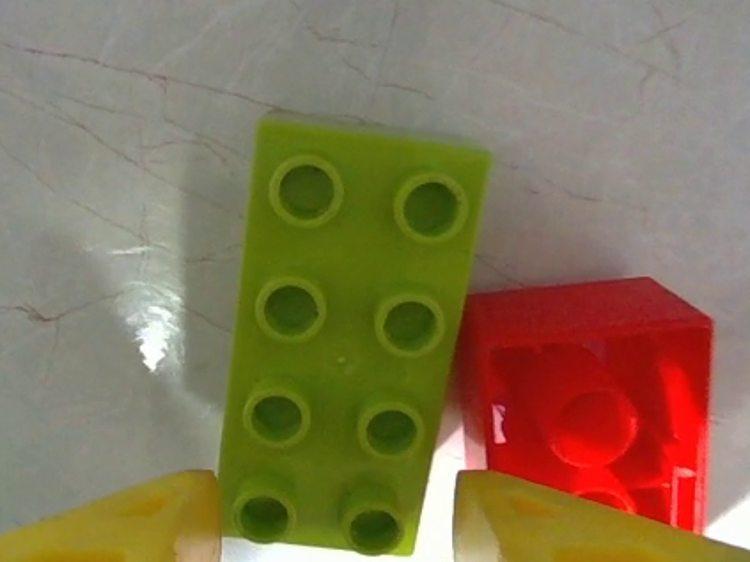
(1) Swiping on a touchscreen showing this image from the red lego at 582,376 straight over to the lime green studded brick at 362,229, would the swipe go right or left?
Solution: left
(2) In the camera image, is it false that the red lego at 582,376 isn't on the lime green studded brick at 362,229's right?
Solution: yes
